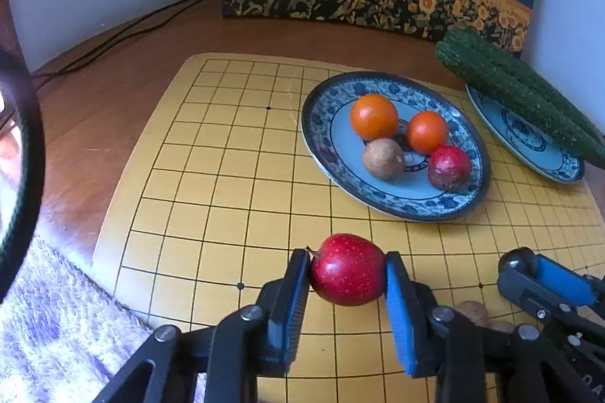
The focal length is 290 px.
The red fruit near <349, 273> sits 10.5 centimetres from the camera.
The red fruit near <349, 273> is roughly 2.9 centimetres across.
